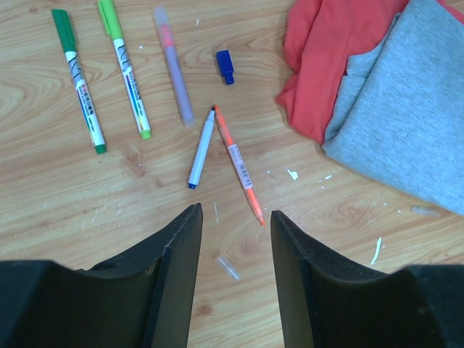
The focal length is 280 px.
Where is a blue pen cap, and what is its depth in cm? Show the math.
Pixel: (225, 67)
Opposite edges: (221, 50), (230, 84)
Span in pixels = √((230 - 221)² + (84 - 50)²) = 35 px
True span ≈ 3.5 cm
Depth = focal length × true span / span in pixels = 280 × 3.5 / 35 = 28.0 cm
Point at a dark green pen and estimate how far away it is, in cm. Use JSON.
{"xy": [78, 87], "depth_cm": 26.6}
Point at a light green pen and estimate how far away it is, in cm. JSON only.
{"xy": [125, 69], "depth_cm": 27.4}
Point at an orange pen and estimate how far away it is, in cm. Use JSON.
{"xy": [238, 163], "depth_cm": 29.4}
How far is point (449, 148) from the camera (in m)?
0.306
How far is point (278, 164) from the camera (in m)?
0.310
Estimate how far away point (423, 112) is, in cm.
29.5
